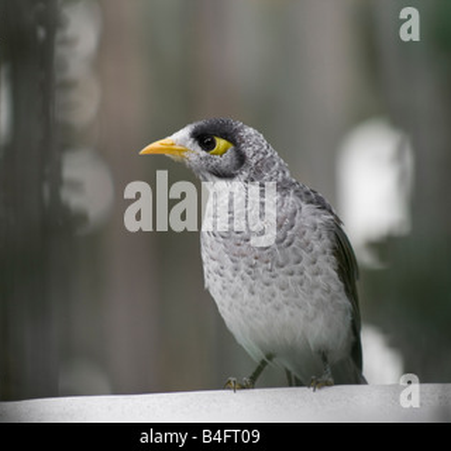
[INFO] the noisy miner bird seen at (279,274) depth value: 61.5 cm
[INFO] width of the noisy miner bird seen at (279,274) in scene: 8.6 cm
